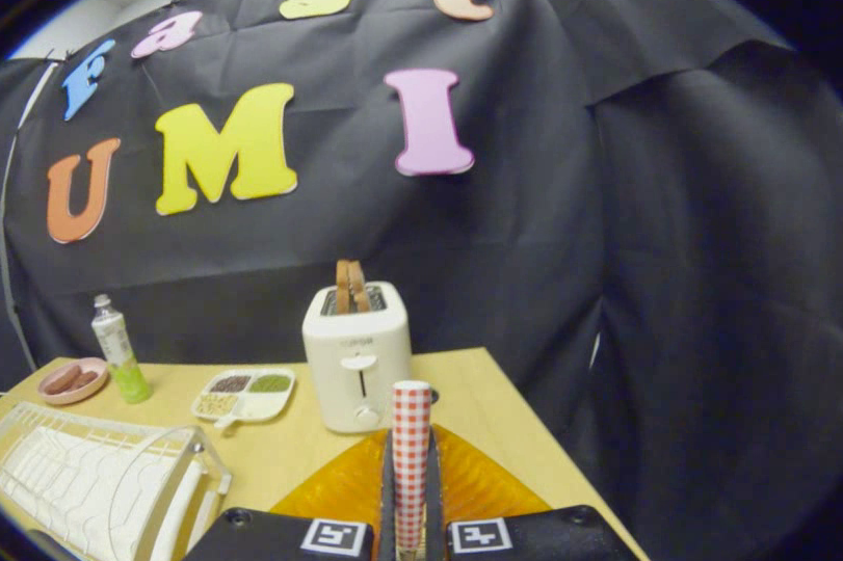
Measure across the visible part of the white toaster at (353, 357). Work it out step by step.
Actual span ≈ 11.6 cm
Endpoints: (308, 364), (409, 350)
Apparent span = √((409 - 308)² + (364 - 350)²) = 102 px
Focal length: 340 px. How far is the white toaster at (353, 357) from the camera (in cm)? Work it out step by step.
Distance from the camera = focal length · actual span / apparent span = 340 · 11.6 / 102 = 38.7 cm
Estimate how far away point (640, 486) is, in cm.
49.6
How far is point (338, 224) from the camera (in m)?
0.619
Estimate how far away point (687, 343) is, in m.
0.448
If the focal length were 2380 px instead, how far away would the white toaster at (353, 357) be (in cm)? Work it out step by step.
Distance from the camera = focal length · actual span / apparent span = 2380 · 11.6 / 102 = 270.7 cm
